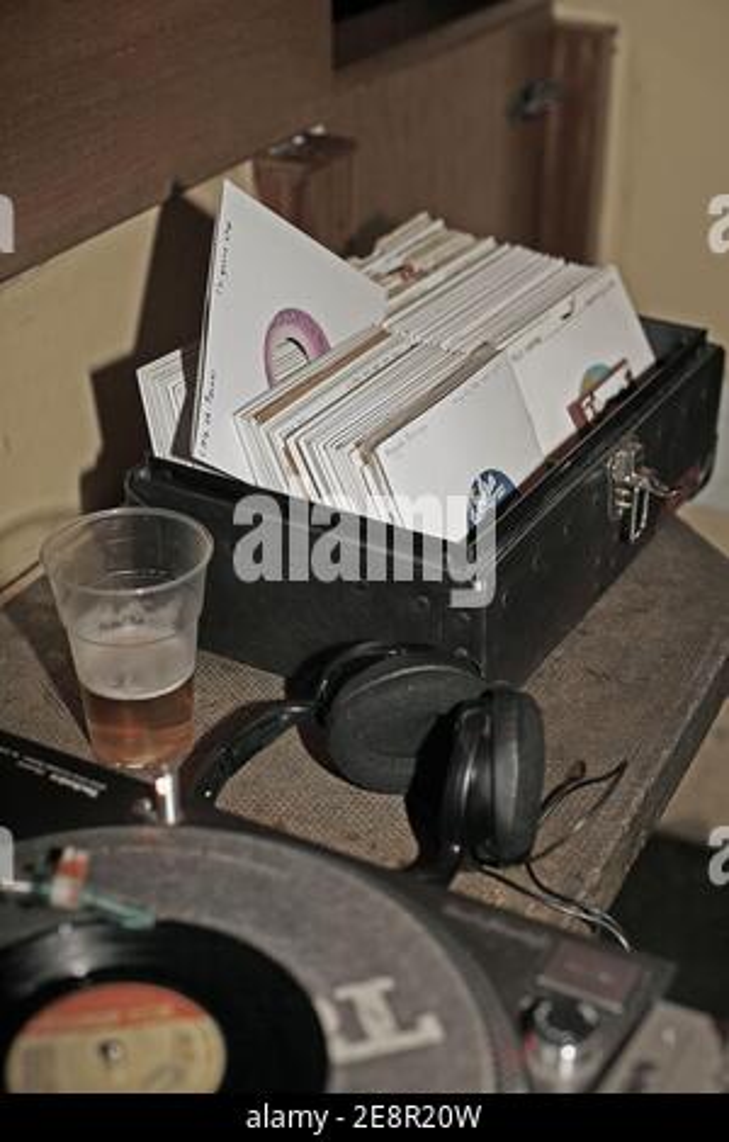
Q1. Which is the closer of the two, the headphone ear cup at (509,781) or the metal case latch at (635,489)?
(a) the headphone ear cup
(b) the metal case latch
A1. (a) the headphone ear cup

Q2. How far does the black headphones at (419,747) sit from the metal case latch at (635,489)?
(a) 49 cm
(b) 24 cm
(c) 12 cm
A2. (b) 24 cm

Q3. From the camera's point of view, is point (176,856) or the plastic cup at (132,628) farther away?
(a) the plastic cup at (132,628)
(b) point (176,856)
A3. (a) the plastic cup at (132,628)

